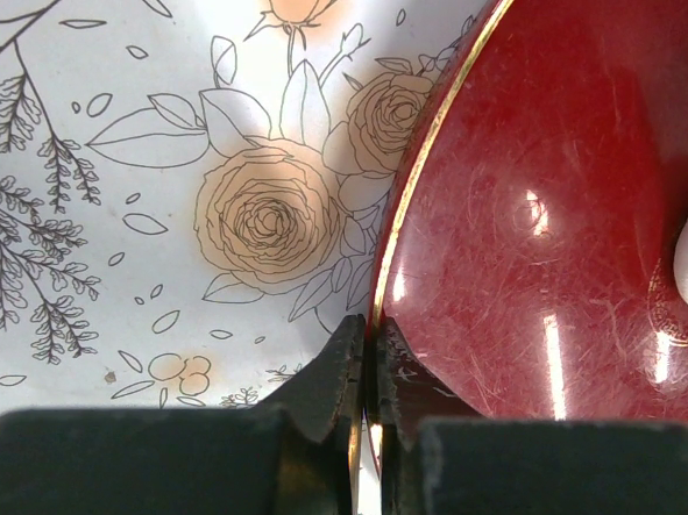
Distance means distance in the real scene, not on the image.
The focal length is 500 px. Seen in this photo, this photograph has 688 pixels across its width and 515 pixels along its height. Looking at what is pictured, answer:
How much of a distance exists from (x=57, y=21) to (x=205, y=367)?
0.09m

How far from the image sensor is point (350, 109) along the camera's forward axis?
4.99 inches

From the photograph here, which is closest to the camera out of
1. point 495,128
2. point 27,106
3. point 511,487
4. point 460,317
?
point 511,487

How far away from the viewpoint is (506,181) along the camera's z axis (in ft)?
0.46

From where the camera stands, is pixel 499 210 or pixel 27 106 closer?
pixel 27 106

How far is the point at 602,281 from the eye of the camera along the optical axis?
0.542 ft

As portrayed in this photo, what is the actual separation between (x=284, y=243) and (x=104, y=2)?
6.6cm

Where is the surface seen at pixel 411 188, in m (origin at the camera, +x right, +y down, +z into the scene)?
(0.015, -0.015, 0.113)

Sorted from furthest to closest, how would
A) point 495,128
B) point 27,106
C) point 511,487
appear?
1. point 495,128
2. point 27,106
3. point 511,487

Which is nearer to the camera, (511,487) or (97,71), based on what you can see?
(511,487)

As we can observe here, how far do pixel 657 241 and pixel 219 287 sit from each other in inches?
5.70

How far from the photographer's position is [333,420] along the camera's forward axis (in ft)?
0.24

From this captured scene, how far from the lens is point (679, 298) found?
0.584 feet

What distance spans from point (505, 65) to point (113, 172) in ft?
0.33

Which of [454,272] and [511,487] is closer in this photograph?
[511,487]

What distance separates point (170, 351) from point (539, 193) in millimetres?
115

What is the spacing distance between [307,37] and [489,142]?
0.179 feet

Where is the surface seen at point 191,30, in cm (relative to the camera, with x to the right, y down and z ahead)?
(-3.3, -5.0, 11.1)

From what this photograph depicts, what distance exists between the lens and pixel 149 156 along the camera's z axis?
119 mm

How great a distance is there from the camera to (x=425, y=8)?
0.399 ft

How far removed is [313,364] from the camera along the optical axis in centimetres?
10.2

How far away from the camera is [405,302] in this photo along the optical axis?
0.473 feet

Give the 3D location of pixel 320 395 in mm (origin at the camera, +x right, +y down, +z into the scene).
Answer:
(-4, 23, 85)
